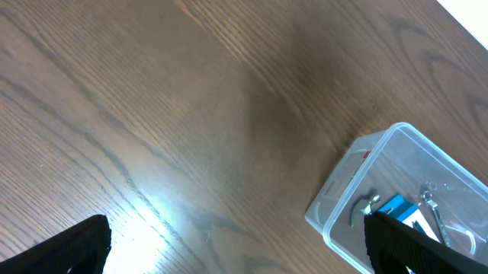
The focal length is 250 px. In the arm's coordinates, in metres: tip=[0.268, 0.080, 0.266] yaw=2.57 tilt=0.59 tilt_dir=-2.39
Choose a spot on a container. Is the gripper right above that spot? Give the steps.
Container: pixel (404, 167)
Where the gripper would land: (215, 180)
Gap right in the picture ≈ 0.313 m
Gap up in the picture ≈ 0.022 m
Picture right, in the arm's axes = (cos(yaw), sin(yaw)) = (cos(2.57), sin(2.57)) = (-0.841, 0.541)
Picture up, in the arm's axes = (-sin(yaw), cos(yaw)) = (-0.541, -0.841)
Move = gap right * picture right + gap up * picture up = 0.313 * (-0.841, 0.541) + 0.022 * (-0.541, -0.841) = (-0.275, 0.151) m
New position = tip + move = (0.268, 0.080) + (-0.275, 0.151) = (-0.007, 0.231) m
Length of the move = sqrt((-0.275)^2 + 0.151^2) = 0.314 m
Lined up (within 0.02 m)? 0.314 >= 0.02, so no
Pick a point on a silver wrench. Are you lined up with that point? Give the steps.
Silver wrench: pixel (425, 194)
Where the gripper would land: (215, 180)
Gap right in the picture ≈ 0.352 m
Gap up in the picture ≈ -0.024 m
Picture right, in the arm's axes = (cos(yaw), sin(yaw)) = (cos(2.57), sin(2.57)) = (-0.841, 0.541)
Picture up, in the arm's axes = (-sin(yaw), cos(yaw)) = (-0.541, -0.841)
Move = gap right * picture right + gap up * picture up = 0.352 * (-0.841, 0.541) + (-0.024) * (-0.541, -0.841) = (-0.283, 0.211) m
New position = tip + move = (0.268, 0.080) + (-0.283, 0.211) = (-0.015, 0.291) m
Length of the move = sqrt((-0.283)^2 + 0.211^2) = 0.353 m
Lined up (within 0.02 m)? 0.353 >= 0.02, so no
